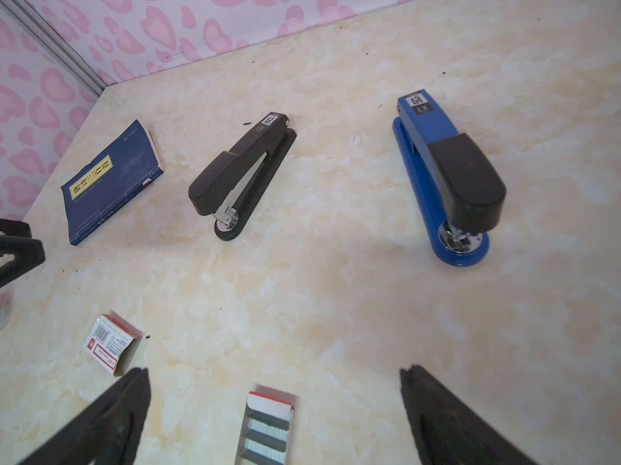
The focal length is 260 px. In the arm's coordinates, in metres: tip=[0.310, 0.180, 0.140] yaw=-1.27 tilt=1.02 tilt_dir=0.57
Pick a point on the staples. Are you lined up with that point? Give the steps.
Staples: at (265, 430)
Where the gripper would land if it went straight down: (341, 382)
Offset right in the picture ≈ -0.063 m
Offset up in the picture ≈ -0.032 m
Picture right, in the arm's axes = (cos(yaw), sin(yaw)) = (cos(-1.27), sin(-1.27)) = (0.296, -0.955)
Picture up, in the arm's axes = (-sin(yaw), cos(yaw)) = (0.955, 0.296)
Move = offset right × picture right + offset up × picture up = -0.063 × (0.296, -0.955) + (-0.032) × (0.955, 0.296) = (-0.049, 0.051) m
Goal = tip + move = (0.310, 0.180) + (-0.049, 0.051) = (0.261, 0.231) m
Length of the move = √((-0.049)² + 0.051²) = 0.071 m
Lined up (within 0.02 m)? 0.071 ≥ 0.02, so no
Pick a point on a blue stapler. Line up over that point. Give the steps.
Blue stapler: at (448, 177)
Where the gripper would land if it went straight down: (341, 382)
Offset right in the picture ≈ 0.095 m
Offset up in the picture ≈ 0.109 m
Picture right, in the arm's axes = (cos(yaw), sin(yaw)) = (cos(-1.27), sin(-1.27)) = (0.296, -0.955)
Picture up, in the arm's axes = (-sin(yaw), cos(yaw)) = (0.955, 0.296)
Move = offset right × picture right + offset up × picture up = 0.095 × (0.296, -0.955) + 0.109 × (0.955, 0.296) = (0.132, -0.058) m
Goal = tip + move = (0.310, 0.180) + (0.132, -0.058) = (0.442, 0.122) m
Length of the move = √(0.132² + (-0.058)²) = 0.144 m
Already lined up (within 0.02 m)? 0.144 ≥ 0.02, so no
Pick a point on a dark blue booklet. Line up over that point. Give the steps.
Dark blue booklet: at (114, 181)
Where the gripper would land if it went straight down: (341, 382)
Offset right in the picture ≈ -0.332 m
Offset up in the picture ≈ 0.277 m
Picture right, in the arm's axes = (cos(yaw), sin(yaw)) = (cos(-1.27), sin(-1.27)) = (0.296, -0.955)
Picture up, in the arm's axes = (-sin(yaw), cos(yaw)) = (0.955, 0.296)
Move = offset right × picture right + offset up × picture up = -0.332 × (0.296, -0.955) + 0.277 × (0.955, 0.296) = (0.166, 0.399) m
Goal = tip + move = (0.310, 0.180) + (0.166, 0.399) = (0.476, 0.579) m
Length of the move = √(0.166² + 0.399²) = 0.432 m
Already lined up (within 0.02 m)? 0.432 ≥ 0.02, so no
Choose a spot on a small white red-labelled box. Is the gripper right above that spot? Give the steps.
Small white red-labelled box: at (112, 346)
Where the gripper would land if it went straight down: (341, 382)
Offset right in the picture ≈ -0.246 m
Offset up in the picture ≈ 0.035 m
Picture right, in the arm's axes = (cos(yaw), sin(yaw)) = (cos(-1.27), sin(-1.27)) = (0.296, -0.955)
Picture up, in the arm's axes = (-sin(yaw), cos(yaw)) = (0.955, 0.296)
Move = offset right × picture right + offset up × picture up = -0.246 × (0.296, -0.955) + 0.035 × (0.955, 0.296) = (-0.039, 0.245) m
Goal = tip + move = (0.310, 0.180) + (-0.039, 0.245) = (0.271, 0.425) m
Length of the move = √((-0.039)² + 0.245²) = 0.248 m
Lined up (within 0.02 m)? 0.248 ≥ 0.02, so no
